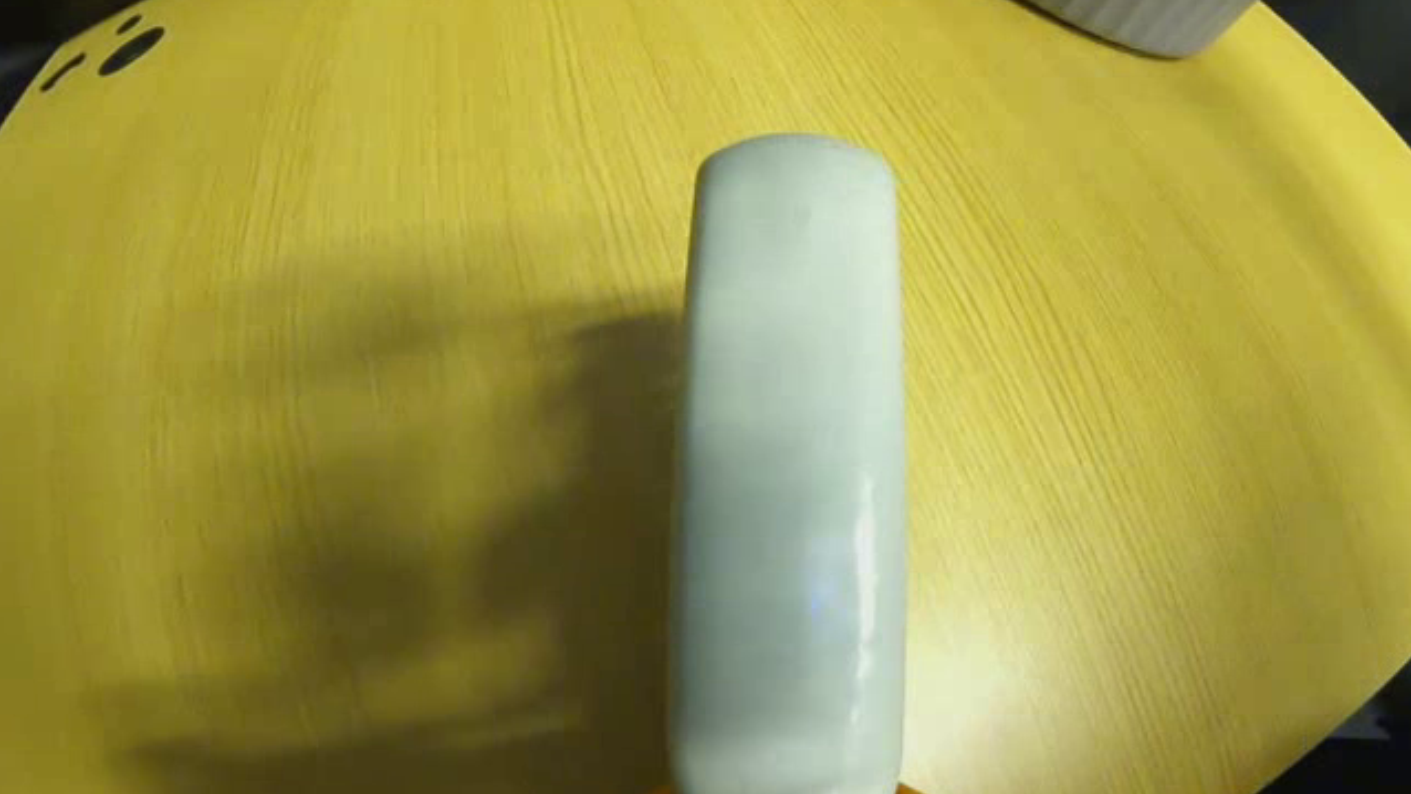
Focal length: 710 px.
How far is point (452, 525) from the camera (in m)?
0.19
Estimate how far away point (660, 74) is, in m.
0.24
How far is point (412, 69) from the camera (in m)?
0.23
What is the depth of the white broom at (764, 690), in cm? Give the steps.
Actual span: about 3.5 cm
Endpoints: (673, 690), (903, 690)
Span in pixels = 903 - 673 = 230 px
Depth = focal length * actual span / span in pixels = 710 * 3.5 / 230 = 10.8 cm
